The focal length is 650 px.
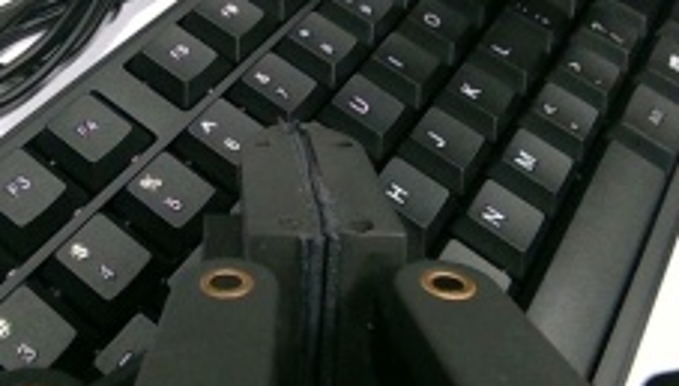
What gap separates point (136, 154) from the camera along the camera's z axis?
0.134 metres

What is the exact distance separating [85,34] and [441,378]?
13.6 centimetres

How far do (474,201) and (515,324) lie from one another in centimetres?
8.0

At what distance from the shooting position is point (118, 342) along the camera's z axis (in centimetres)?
11.0

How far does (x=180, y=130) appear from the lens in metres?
0.139

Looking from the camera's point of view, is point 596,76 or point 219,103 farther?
point 596,76

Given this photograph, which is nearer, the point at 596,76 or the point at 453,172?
the point at 453,172

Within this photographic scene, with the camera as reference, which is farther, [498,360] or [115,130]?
[115,130]

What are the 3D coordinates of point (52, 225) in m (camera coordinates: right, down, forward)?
(-0.055, 0.007, 0.120)

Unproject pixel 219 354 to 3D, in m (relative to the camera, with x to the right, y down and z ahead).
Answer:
(-0.011, 0.015, 0.060)

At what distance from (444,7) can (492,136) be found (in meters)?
0.041

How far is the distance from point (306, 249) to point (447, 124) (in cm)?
8.4

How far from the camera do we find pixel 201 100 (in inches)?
5.70

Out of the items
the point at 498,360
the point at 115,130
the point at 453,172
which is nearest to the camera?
the point at 498,360

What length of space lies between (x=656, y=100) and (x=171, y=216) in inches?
5.11

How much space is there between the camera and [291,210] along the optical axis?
8.6 centimetres

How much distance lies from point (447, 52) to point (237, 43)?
0.055 meters

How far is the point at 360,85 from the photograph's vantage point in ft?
0.509

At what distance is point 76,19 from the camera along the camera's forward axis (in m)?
0.159

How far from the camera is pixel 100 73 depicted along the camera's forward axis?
141 millimetres

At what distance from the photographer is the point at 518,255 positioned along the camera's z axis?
14.3cm

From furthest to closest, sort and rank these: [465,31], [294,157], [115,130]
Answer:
[465,31], [115,130], [294,157]

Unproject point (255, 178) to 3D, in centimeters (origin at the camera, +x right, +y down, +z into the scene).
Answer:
(-1.2, -0.2, 9.3)
